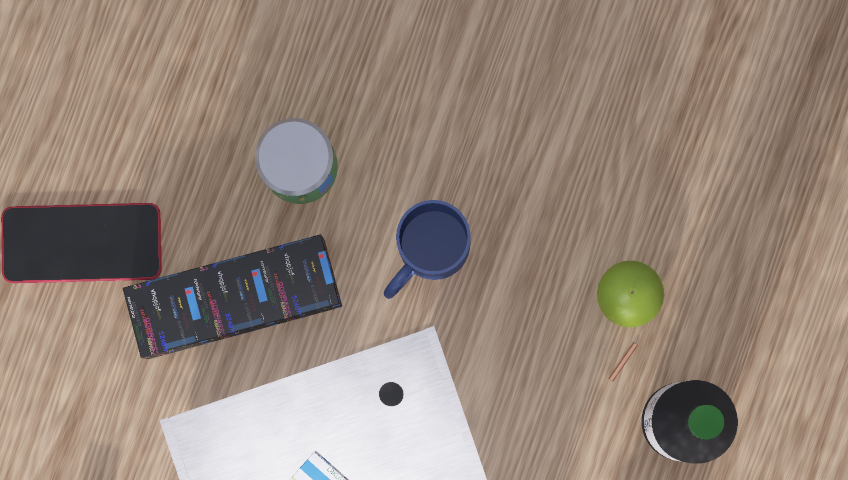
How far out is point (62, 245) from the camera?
2.77 metres

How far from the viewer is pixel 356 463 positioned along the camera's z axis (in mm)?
2508

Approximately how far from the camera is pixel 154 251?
9.073 feet

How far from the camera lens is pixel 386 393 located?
249.0cm

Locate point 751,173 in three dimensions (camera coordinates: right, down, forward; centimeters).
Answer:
(32.1, -6.5, 277.0)

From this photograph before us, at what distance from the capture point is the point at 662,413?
8.394 feet

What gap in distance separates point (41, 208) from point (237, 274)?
0.713 ft

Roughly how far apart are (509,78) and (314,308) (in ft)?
1.00

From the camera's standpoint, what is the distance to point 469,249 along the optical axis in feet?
8.96

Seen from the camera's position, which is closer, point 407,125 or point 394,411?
point 394,411

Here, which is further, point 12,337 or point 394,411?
point 12,337

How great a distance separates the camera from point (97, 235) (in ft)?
9.08

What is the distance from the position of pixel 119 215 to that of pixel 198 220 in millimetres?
77

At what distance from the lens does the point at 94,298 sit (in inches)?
109.12

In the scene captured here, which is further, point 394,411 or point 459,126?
point 459,126

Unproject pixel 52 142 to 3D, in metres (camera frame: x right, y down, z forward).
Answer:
(-0.365, -0.096, 2.782)

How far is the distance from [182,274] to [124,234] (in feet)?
0.32
